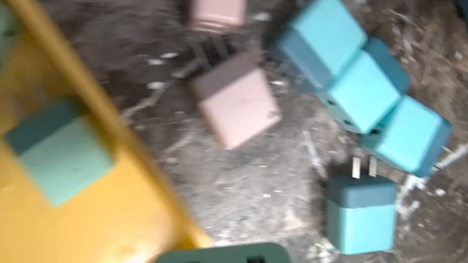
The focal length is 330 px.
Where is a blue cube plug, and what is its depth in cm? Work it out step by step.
Location: (407, 140)
Opposite edges: (390, 163), (424, 106)
Apparent span = √((424 - 390)² + (163 - 106)²) = 66 px
Physical span ≈ 4.2 cm
Distance from the camera = focal length × physical span / apparent span = 330 × 4.2 / 66 = 21.0 cm
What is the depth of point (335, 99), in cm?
20.5
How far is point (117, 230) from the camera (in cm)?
21.1
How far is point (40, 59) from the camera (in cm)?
18.8
